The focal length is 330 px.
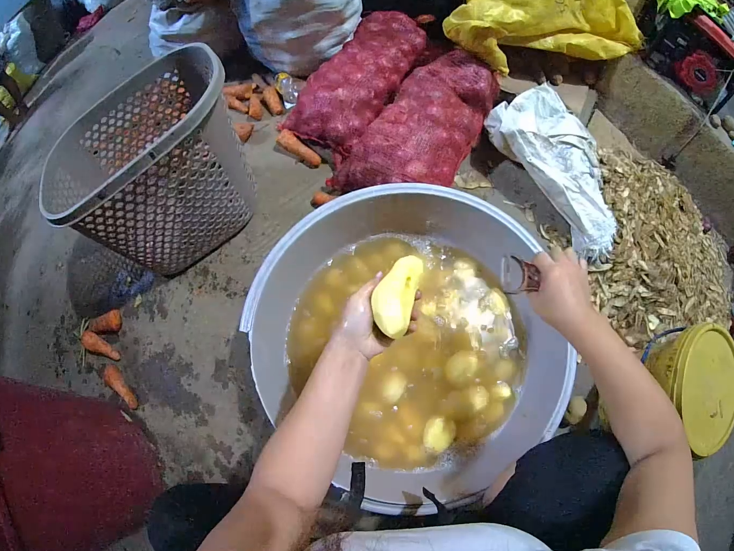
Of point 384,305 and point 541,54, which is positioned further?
point 541,54

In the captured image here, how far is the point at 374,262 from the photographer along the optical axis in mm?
694

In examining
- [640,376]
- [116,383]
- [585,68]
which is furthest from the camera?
[585,68]

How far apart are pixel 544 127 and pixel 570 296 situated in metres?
0.655

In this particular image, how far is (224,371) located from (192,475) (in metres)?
0.291

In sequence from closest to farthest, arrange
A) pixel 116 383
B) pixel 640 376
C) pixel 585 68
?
1. pixel 640 376
2. pixel 116 383
3. pixel 585 68

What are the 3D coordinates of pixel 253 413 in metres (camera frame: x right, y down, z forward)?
(-0.255, 0.303, 0.655)

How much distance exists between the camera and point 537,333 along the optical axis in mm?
598

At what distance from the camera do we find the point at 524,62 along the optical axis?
83.3 centimetres

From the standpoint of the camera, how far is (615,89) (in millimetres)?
769

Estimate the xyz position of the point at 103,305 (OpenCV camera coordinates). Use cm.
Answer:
(-77.0, 9.2, 73.2)

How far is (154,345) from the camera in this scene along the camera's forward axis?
0.701 meters

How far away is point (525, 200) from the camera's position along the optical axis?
811 mm

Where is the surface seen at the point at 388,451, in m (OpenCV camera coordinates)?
(0.035, 0.338, 0.569)

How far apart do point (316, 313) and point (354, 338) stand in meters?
0.283

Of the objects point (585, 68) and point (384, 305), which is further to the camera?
point (585, 68)

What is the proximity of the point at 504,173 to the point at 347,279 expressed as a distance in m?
0.534

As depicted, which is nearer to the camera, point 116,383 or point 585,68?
point 116,383

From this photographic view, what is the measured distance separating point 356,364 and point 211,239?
1.738 ft

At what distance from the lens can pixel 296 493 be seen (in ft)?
0.955

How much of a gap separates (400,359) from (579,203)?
0.563 m

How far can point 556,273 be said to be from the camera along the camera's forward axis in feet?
1.194

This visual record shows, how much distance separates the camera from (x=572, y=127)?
0.737m
